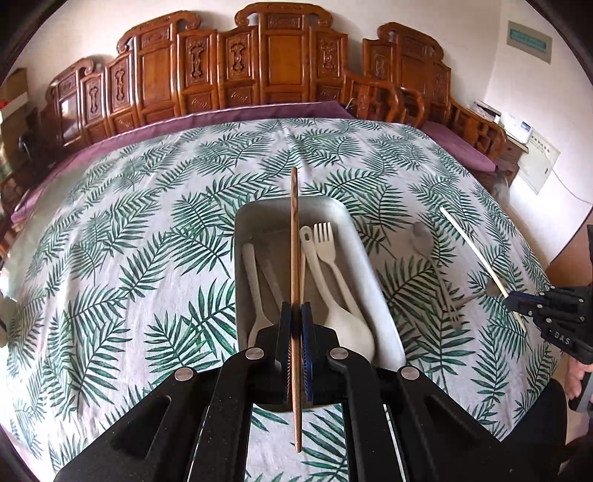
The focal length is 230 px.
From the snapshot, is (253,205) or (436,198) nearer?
(253,205)

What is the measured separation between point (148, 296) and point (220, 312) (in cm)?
9.5

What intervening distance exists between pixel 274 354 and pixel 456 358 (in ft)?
0.77

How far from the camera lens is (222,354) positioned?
19.4cm

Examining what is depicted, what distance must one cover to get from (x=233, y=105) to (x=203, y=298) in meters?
1.16

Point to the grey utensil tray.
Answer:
(285, 208)

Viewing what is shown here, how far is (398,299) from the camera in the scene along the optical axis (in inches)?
9.44

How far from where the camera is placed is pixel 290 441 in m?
0.15

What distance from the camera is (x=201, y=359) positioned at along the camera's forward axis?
188mm

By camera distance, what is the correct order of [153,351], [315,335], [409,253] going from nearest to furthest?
[315,335] → [153,351] → [409,253]

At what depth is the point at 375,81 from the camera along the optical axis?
2.300ft

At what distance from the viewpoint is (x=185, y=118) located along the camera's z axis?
898 mm

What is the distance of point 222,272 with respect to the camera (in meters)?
0.25

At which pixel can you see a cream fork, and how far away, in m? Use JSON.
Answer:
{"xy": [326, 240], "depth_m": 0.268}

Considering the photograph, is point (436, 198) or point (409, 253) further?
point (436, 198)

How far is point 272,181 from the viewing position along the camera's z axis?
0.36 m

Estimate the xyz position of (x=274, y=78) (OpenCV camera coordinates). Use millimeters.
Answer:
(-112, -919, 942)

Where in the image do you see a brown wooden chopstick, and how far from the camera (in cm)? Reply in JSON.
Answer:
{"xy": [295, 236], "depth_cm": 15.7}

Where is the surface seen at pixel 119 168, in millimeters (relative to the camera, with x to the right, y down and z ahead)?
(-435, -206, 408)

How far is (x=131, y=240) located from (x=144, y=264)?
63 millimetres
